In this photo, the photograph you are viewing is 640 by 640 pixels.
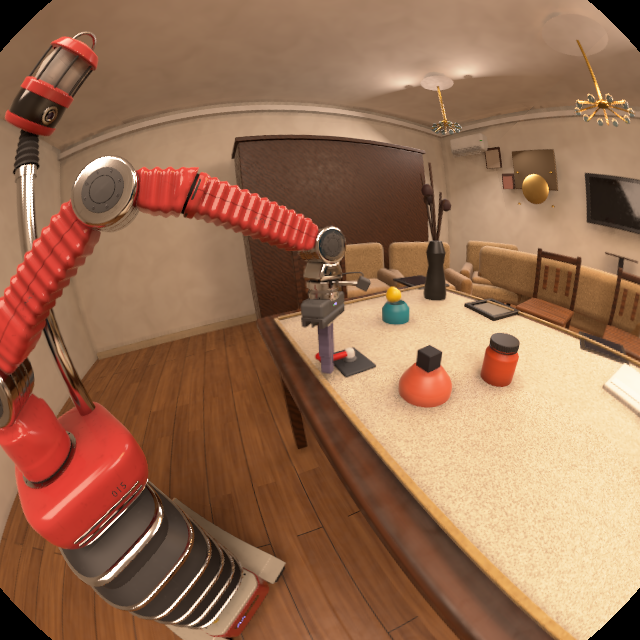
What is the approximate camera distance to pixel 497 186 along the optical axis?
2.92 metres

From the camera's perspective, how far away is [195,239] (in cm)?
270.8

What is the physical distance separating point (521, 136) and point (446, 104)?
4.052 ft

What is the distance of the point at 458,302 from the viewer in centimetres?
98.5

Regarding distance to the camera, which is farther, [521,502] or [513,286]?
[513,286]

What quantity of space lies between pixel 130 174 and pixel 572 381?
97.3 centimetres

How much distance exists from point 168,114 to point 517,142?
4.86 m

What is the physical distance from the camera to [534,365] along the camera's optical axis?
0.49 metres

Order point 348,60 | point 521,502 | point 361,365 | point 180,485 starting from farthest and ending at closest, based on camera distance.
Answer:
point 348,60 > point 180,485 > point 361,365 > point 521,502

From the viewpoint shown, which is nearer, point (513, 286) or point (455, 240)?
point (513, 286)

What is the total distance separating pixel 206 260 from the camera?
284.4 centimetres

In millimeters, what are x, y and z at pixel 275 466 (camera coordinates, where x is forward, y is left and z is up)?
(1171, 237, -781)

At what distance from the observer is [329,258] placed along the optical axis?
0.47m

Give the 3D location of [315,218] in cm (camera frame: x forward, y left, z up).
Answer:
(249.9, 4.7, 106.7)

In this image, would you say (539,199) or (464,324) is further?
(539,199)

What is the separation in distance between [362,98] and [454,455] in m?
3.96

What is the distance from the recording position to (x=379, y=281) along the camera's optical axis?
253.6 cm

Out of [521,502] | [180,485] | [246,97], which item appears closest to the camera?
[521,502]

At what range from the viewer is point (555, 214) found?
85.50 inches

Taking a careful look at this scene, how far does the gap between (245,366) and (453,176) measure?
4616 millimetres

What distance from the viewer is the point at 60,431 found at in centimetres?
26.3

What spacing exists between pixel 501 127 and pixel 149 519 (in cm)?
508.8

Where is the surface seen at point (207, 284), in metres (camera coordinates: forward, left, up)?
(2.940, 1.421, 0.448)
